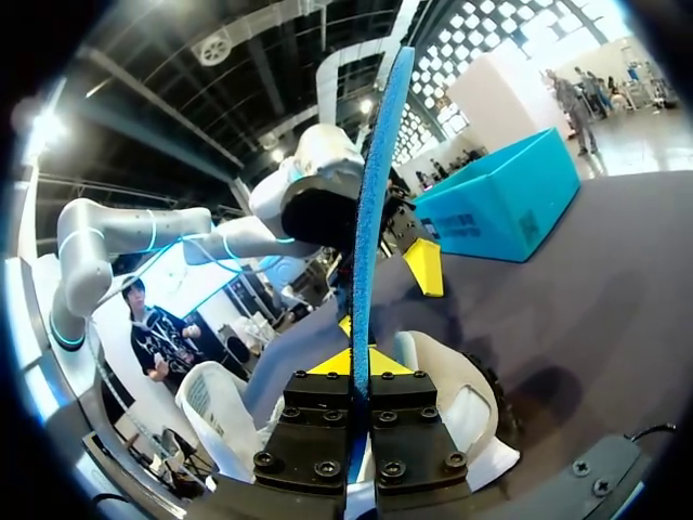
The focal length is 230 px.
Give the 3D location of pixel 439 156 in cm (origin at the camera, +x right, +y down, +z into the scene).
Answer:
(237.7, -338.8, 616.6)

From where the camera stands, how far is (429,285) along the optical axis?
153mm

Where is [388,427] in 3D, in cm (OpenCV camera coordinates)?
(0.9, 5.2, 6.1)

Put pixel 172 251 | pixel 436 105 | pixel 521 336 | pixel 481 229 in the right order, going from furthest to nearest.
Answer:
pixel 436 105, pixel 172 251, pixel 481 229, pixel 521 336

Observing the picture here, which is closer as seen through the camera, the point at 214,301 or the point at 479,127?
the point at 214,301

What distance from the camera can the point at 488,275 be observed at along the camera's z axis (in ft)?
1.065

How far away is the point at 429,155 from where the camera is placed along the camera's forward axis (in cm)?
631.5

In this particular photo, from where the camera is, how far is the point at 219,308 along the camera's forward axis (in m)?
3.199

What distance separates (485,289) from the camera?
0.987ft

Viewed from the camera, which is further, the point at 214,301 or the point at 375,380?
the point at 214,301

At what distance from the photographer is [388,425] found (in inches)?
2.40

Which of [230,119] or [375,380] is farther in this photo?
[230,119]

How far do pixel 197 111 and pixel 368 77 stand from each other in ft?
15.959

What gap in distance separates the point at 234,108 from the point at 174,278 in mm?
4568

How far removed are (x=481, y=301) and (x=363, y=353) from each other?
0.262 metres

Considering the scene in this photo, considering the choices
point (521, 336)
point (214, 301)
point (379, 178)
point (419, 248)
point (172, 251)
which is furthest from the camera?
point (214, 301)

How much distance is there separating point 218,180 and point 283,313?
14.153ft

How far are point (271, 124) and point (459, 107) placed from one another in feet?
16.908

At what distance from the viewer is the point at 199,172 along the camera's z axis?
174.60 inches

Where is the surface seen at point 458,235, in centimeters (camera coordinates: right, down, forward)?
(19.1, -6.1, 42.0)

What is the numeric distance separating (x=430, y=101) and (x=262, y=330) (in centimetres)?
749.4

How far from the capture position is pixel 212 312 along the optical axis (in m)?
2.952

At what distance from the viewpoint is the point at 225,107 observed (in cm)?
354.9
